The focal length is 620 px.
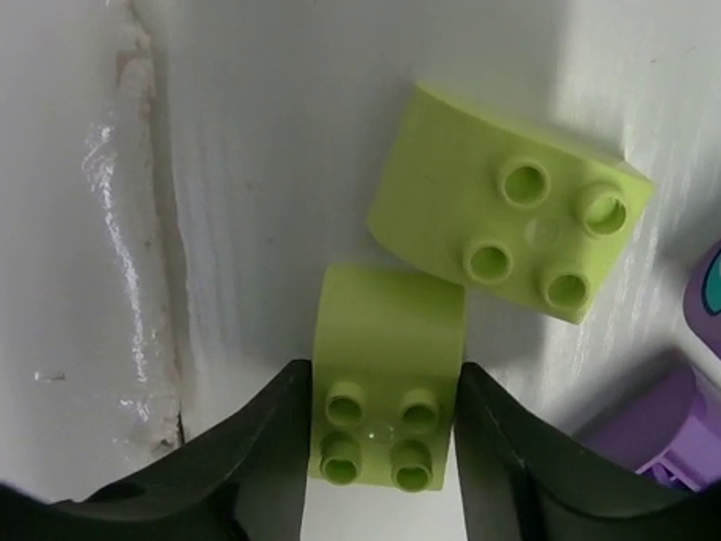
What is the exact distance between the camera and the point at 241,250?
14.1 centimetres

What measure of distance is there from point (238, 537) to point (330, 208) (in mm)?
78

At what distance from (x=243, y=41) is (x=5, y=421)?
114mm

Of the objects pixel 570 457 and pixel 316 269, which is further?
pixel 316 269

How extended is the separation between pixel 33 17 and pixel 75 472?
112 mm

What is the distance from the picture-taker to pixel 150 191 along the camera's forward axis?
0.13 metres

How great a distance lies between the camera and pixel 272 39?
0.401ft

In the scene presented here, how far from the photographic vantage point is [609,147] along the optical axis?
12.4cm

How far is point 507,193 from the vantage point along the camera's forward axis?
111mm

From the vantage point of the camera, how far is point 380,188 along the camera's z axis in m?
0.13

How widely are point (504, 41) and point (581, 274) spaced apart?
1.86 inches

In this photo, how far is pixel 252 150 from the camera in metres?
0.13

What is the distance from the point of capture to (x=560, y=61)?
11.9 cm

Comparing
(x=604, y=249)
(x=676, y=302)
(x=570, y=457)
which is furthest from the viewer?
(x=676, y=302)

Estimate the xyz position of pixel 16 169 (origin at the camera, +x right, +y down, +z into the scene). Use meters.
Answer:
(-0.072, -0.021, 0.133)

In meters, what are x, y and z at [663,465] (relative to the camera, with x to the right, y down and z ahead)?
(0.066, 0.042, 0.129)

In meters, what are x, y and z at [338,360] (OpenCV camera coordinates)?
(-0.005, 0.019, 0.132)

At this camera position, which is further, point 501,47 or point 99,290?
point 99,290

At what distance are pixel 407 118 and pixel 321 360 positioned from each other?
0.175 ft

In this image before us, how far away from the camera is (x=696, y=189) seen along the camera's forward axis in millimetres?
126

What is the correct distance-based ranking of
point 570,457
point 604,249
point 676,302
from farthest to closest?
1. point 676,302
2. point 604,249
3. point 570,457

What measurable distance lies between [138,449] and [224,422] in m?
0.07

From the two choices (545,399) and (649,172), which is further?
(545,399)
